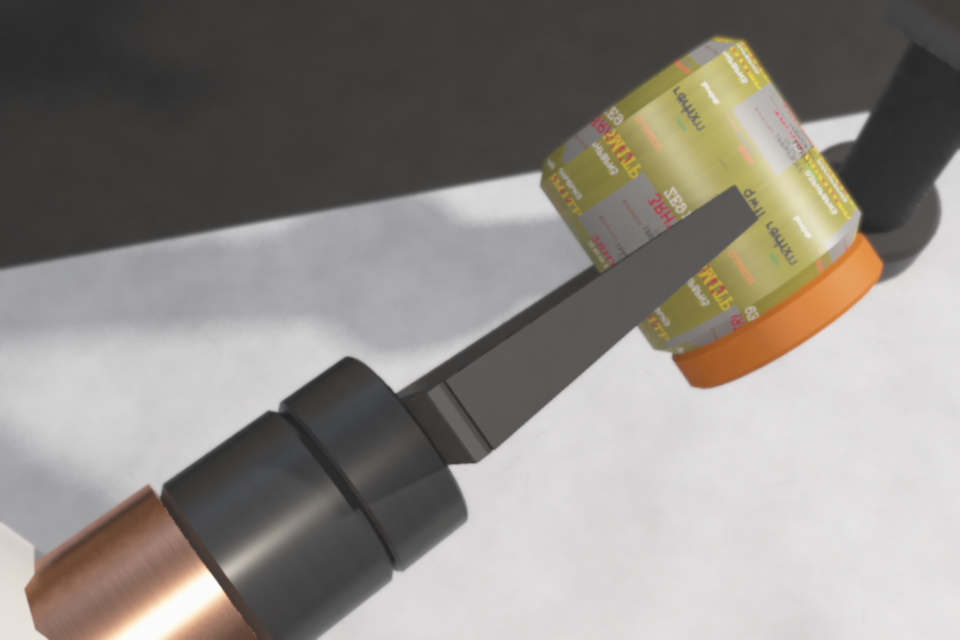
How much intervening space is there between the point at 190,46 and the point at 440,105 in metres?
0.387

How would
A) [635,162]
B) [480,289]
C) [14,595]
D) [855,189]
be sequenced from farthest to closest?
[480,289], [855,189], [635,162], [14,595]

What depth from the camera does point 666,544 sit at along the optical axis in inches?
22.52

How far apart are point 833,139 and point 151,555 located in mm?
509

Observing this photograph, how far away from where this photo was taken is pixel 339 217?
649mm

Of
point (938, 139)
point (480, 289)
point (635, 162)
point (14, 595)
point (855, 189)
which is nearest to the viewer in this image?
point (14, 595)

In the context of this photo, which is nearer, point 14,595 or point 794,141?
point 14,595

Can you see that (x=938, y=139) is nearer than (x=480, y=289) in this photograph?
Yes

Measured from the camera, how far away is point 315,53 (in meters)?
1.641

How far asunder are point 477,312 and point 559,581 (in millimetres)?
155

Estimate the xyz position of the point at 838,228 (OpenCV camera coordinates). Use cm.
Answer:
(11.3, -2.9, 34.9)

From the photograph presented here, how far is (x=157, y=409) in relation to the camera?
0.603 m

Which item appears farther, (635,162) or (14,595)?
(635,162)

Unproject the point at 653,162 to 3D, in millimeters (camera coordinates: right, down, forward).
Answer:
(53, -48, 342)

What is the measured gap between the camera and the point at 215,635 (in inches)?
11.46

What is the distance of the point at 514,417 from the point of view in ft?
0.960

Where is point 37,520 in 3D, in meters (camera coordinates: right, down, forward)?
(-0.231, 0.104, 0.579)

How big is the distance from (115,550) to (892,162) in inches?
16.27

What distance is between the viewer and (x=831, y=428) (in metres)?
0.596

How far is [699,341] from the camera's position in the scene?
359 mm

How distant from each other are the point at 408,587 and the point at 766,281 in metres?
0.294

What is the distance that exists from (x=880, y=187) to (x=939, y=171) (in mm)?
29

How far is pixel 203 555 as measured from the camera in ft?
0.975
